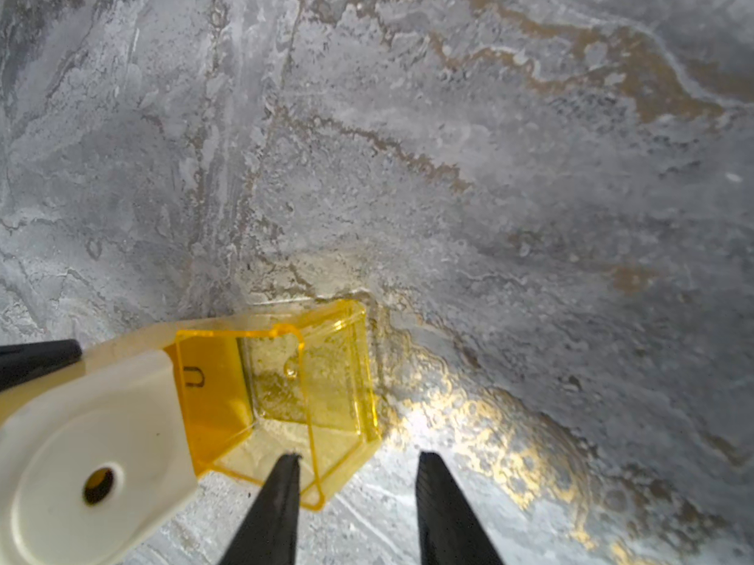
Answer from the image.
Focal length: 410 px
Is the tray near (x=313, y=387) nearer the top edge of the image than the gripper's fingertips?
Yes.
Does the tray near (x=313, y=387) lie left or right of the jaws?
Left.
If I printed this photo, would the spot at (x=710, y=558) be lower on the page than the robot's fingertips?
Yes.
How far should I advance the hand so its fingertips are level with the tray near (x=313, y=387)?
Around 3.6 cm.
